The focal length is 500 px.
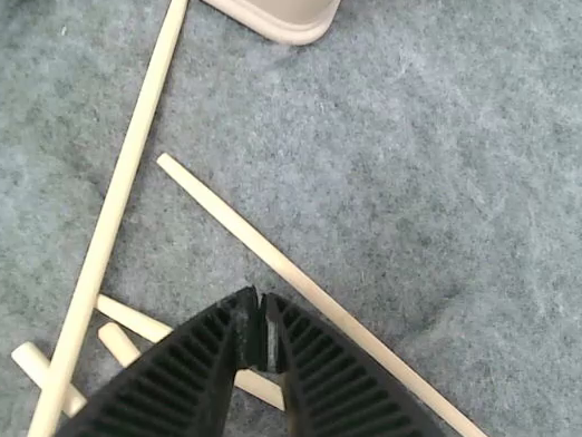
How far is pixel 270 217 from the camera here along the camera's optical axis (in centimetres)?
16.5

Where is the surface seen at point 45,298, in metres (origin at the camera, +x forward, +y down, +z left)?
(0.137, 0.021, 0.066)

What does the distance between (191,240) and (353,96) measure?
0.265ft

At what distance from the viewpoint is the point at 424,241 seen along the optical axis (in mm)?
183

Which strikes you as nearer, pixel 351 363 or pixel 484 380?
pixel 351 363

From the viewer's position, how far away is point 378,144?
18.5 centimetres

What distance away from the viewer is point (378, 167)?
0.183 m

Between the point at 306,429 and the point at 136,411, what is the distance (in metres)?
0.029

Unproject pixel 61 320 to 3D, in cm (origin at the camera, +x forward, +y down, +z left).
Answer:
(13.7, 2.8, 6.2)

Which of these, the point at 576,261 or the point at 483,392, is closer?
the point at 483,392

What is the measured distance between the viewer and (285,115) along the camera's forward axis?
0.175 meters

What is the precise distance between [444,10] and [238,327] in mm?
163

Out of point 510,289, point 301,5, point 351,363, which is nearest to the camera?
point 351,363

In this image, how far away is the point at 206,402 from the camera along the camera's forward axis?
3.58 inches

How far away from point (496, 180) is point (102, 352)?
155mm

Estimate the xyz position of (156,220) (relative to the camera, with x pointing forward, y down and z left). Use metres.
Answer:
(0.152, 0.001, 0.040)

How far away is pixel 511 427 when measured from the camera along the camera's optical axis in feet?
0.584

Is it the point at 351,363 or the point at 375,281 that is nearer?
the point at 351,363

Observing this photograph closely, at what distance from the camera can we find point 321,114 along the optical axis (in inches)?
7.07

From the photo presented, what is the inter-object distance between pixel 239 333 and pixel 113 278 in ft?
0.159

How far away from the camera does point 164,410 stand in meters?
0.087

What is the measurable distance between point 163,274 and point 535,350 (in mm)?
140

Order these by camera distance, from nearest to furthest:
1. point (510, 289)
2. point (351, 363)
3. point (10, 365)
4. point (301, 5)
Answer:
point (351, 363) → point (10, 365) → point (301, 5) → point (510, 289)
